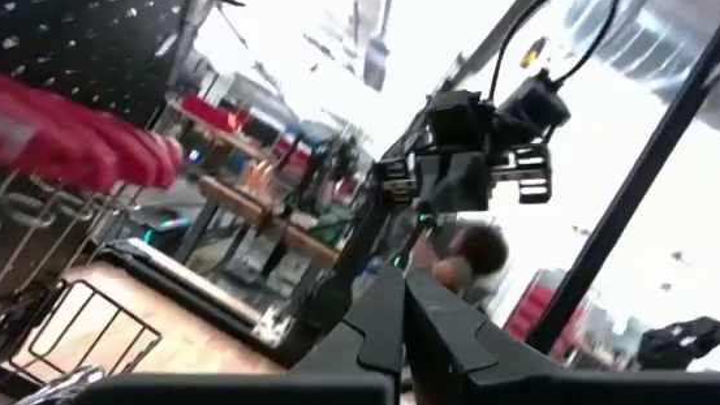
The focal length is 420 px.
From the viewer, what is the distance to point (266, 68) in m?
5.032

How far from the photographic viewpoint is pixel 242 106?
502.3cm

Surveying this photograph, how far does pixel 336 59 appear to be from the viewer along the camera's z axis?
4958 millimetres

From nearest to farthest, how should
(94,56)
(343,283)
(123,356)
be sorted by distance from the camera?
(94,56) < (123,356) < (343,283)

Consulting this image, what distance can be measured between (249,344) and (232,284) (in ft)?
7.806

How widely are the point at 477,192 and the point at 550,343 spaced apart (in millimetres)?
483

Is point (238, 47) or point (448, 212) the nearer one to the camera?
point (448, 212)

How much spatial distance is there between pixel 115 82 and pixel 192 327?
1.638 feet

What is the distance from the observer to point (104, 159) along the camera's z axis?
18.3 centimetres

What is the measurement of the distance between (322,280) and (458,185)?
415mm

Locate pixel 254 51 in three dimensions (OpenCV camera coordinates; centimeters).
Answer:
(-124.5, -178.2, 504.5)

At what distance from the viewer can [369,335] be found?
0.068 m

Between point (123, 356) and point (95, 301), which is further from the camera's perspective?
point (95, 301)

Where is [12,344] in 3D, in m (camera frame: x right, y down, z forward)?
(-0.317, 0.130, 0.382)

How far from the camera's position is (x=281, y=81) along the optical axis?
500.5cm

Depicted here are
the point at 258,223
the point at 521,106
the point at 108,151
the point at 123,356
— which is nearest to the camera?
the point at 108,151

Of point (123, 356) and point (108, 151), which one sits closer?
point (108, 151)

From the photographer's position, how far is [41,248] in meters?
0.328

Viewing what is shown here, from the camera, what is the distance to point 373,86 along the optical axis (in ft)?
16.149

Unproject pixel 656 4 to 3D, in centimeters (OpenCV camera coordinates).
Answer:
(172.5, -114.9, 243.6)

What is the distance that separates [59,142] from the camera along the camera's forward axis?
166 mm

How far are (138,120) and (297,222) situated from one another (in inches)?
74.10

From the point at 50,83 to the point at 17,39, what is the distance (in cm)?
3.5
